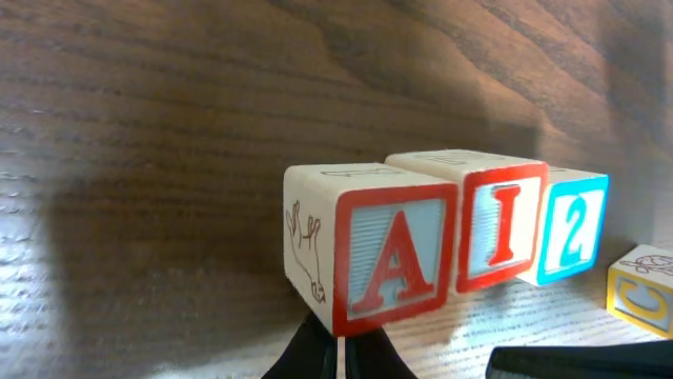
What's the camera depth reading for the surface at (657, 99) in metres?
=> 0.164
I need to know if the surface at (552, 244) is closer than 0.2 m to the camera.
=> yes
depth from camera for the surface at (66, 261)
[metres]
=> 0.069
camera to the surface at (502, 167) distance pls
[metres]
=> 0.077
